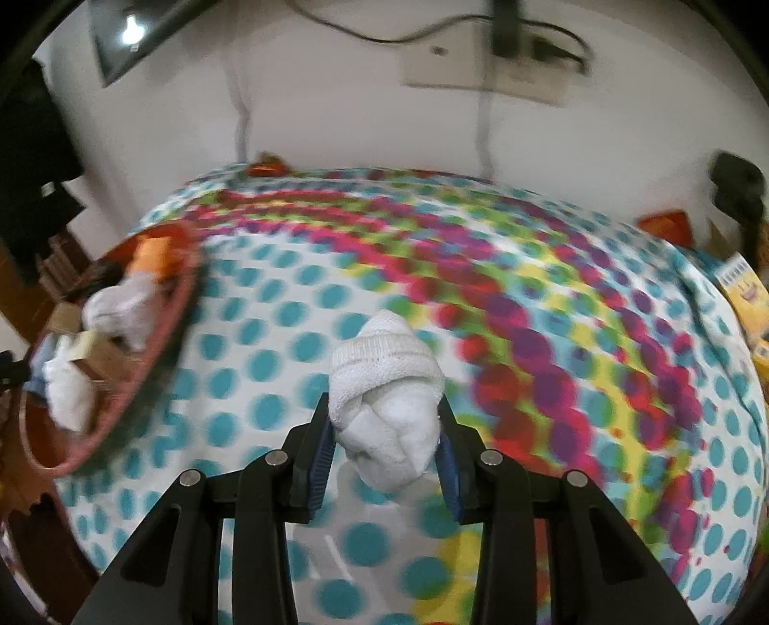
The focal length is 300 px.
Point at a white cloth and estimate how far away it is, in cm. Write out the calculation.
Pixel: (385, 381)
Opposite edges: (336, 436), (439, 367)
Size in pixels = √((439 − 336)² + (436 − 367)²) = 124 px
Actual size ≈ 4.3 cm
Distance from the camera = focal length × actual size / size in pixels = 300 × 4.3 / 124 = 10.4 cm
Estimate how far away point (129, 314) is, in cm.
17.1
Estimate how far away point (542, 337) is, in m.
0.177
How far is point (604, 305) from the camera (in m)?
0.186
